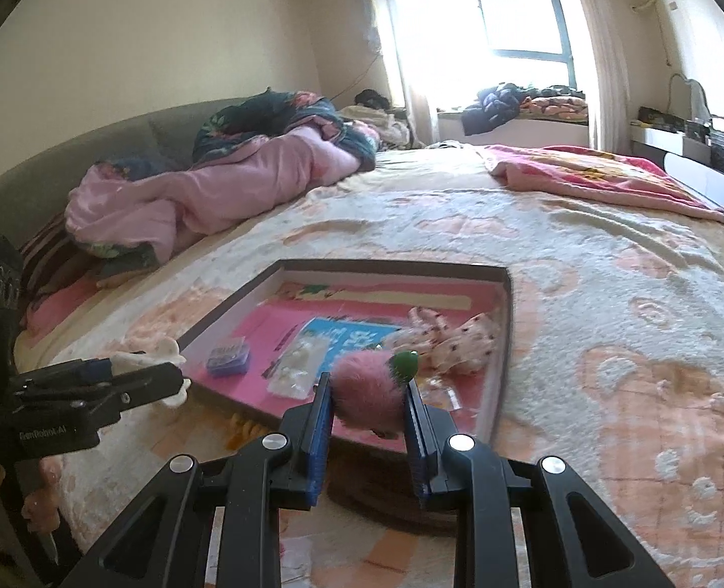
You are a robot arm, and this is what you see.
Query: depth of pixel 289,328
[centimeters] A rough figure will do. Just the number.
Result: 33
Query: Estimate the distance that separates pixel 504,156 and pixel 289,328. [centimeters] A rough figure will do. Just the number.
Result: 119
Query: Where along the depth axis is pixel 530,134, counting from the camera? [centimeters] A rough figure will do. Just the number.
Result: 211
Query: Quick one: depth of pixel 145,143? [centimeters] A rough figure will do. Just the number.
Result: 107
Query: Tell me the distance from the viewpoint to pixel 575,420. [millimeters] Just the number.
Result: 169
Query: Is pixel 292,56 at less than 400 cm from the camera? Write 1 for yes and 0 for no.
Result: 1
